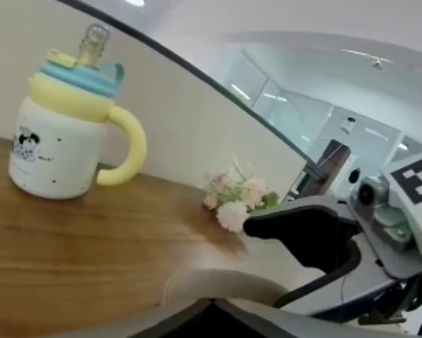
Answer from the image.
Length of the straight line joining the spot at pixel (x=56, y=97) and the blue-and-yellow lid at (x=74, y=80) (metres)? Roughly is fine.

~0.03 metres

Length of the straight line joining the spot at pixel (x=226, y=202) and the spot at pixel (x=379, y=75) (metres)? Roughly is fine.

~3.66 metres

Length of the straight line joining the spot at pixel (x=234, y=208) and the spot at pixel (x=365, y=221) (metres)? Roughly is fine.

~0.28 metres

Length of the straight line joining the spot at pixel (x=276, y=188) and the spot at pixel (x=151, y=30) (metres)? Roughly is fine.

~5.37 metres

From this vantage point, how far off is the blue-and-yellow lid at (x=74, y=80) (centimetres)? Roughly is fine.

~19 centimetres

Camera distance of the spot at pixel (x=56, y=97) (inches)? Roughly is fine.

~7 inches

